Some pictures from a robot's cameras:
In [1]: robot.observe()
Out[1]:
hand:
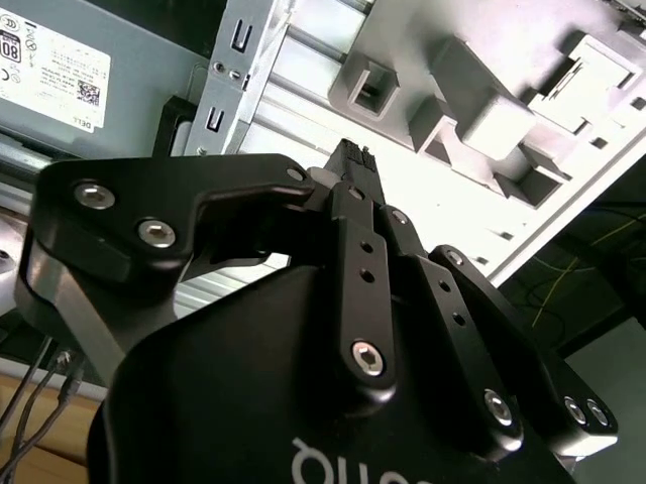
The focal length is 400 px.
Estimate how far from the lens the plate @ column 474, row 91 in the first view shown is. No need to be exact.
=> About 221 mm.
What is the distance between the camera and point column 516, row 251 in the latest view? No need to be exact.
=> Looks like 437 mm.
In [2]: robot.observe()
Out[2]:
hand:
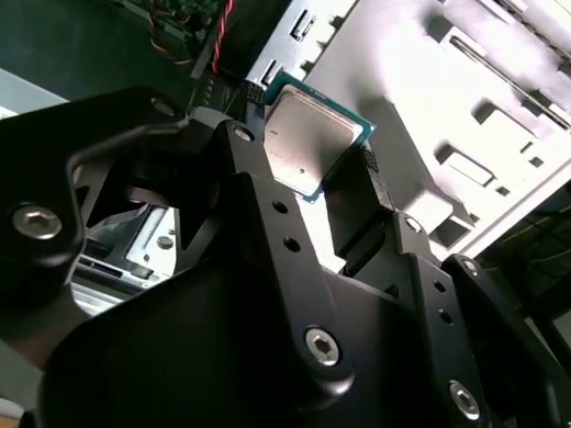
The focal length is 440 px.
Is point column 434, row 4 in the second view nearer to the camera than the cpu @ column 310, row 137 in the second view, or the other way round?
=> It looks like the cpu @ column 310, row 137 in the second view is nearer.
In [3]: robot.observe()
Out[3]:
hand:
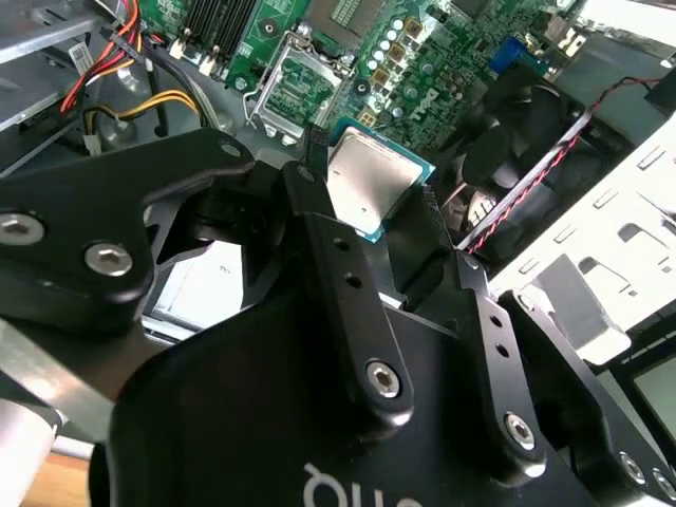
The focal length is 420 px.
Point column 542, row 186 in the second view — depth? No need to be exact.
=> 435 mm or so.
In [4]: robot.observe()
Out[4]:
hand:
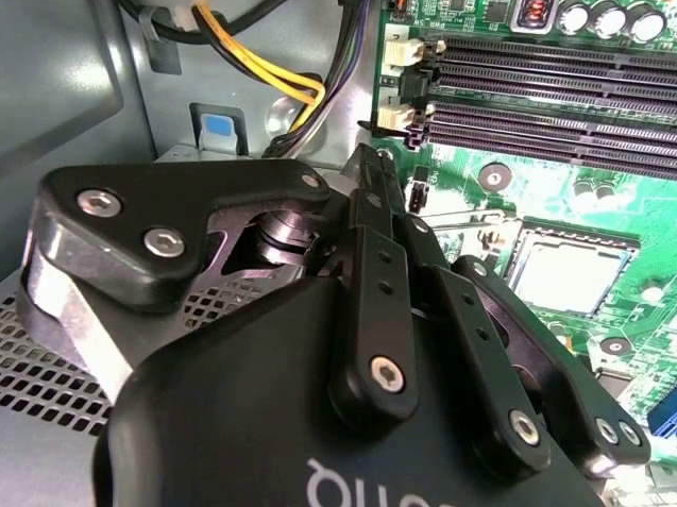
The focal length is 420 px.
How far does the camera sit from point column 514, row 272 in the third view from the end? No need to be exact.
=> 1632 mm from the camera.
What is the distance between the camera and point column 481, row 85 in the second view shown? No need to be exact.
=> Maybe 360 mm.
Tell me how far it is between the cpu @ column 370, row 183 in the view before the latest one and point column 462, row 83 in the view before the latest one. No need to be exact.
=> Best guess: 194 mm.
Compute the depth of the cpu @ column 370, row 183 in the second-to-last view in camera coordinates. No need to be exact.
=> Roughly 152 mm.
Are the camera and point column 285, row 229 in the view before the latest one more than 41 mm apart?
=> Yes.
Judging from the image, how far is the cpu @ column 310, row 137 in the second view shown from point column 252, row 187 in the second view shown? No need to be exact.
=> The distance is about 64 mm.
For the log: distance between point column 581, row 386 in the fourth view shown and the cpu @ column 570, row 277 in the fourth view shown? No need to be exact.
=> My estimate is 88 mm.
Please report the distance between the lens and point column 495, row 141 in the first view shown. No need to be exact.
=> Somewhere near 205 mm.
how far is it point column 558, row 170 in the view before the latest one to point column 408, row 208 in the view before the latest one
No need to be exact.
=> Best guess: 87 mm.
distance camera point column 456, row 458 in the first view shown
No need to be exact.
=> The depth is 71 mm.
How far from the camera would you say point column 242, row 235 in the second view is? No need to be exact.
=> Depth: 87 mm.
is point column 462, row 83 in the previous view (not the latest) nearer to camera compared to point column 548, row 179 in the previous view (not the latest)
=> No.
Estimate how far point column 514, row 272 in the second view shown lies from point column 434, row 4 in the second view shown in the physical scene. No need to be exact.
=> 1551 mm
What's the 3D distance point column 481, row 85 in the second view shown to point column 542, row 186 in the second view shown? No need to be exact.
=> Somewhere around 143 mm.
